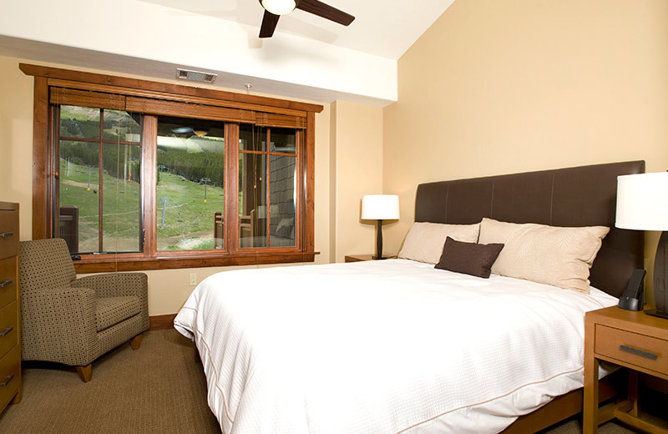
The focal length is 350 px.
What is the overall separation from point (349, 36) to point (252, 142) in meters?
1.53

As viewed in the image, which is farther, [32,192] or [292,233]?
[292,233]

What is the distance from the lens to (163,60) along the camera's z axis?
3090 mm

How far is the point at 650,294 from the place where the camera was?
79.7 inches

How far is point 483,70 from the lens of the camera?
10.0 ft

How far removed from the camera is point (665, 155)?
193cm

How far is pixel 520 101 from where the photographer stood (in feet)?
8.98

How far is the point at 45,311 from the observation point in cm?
228

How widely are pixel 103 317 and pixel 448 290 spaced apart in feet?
7.62

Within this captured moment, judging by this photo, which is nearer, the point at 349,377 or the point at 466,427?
the point at 349,377

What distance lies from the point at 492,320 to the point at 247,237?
2.93 meters

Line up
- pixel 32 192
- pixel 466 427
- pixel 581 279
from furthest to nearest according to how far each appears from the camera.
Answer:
pixel 32 192 > pixel 581 279 > pixel 466 427

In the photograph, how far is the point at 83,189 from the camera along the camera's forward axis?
3.23 metres

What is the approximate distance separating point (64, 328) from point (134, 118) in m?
2.02

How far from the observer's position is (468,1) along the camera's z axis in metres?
3.24

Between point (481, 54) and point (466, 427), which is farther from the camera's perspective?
point (481, 54)

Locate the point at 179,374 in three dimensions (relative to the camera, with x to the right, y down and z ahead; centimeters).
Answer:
(-109, 110, 246)

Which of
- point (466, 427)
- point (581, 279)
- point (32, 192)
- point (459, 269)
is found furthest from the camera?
point (32, 192)

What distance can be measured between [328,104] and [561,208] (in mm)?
2816

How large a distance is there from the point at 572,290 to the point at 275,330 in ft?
5.47

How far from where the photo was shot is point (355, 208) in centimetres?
426

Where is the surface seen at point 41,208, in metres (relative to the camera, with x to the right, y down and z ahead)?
(-2.54, -0.08, 3.05)

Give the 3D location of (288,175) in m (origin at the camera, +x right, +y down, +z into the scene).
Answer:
(-0.54, -0.49, 4.14)
